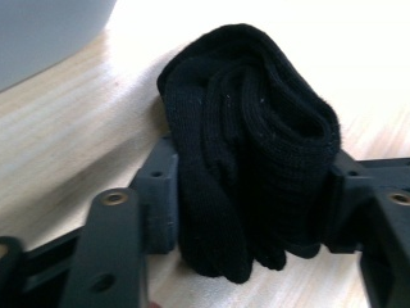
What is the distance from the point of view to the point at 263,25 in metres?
0.16

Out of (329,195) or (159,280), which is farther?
(159,280)

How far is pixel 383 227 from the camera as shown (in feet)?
0.20

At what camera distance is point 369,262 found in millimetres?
68

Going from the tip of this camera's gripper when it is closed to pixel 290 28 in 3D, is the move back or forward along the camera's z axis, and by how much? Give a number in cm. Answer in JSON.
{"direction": "forward", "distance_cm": 5.6}

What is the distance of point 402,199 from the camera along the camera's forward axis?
6.6 cm

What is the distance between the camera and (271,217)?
85mm

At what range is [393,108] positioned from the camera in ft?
0.66

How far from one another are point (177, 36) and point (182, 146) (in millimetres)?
66

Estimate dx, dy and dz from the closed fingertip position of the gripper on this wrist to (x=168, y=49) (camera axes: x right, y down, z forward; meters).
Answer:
(-0.034, -0.048, 0.013)

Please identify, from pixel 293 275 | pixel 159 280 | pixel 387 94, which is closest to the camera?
pixel 159 280

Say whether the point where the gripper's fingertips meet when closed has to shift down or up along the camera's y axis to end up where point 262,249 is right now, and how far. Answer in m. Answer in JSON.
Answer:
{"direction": "down", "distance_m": 0.030}

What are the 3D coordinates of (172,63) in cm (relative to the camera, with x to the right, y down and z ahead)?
(-1.2, -3.3, 10.1)

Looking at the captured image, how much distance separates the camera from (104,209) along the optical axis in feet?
0.21

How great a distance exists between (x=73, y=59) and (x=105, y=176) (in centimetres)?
4.5

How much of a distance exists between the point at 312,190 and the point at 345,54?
0.15m

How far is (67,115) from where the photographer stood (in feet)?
0.33

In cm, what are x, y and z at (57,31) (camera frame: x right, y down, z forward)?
(-4.2, -3.5, 8.3)

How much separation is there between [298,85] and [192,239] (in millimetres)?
58

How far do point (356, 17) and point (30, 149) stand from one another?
9.21 inches

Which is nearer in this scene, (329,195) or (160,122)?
(329,195)

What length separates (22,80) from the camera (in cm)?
9.4

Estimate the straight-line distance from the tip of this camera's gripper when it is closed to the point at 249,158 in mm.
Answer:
26

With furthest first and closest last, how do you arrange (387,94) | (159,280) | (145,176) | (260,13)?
(387,94), (260,13), (159,280), (145,176)

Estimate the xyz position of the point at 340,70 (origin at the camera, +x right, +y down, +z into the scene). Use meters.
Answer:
(0.091, -0.056, 0.180)

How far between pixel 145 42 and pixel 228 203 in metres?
0.08
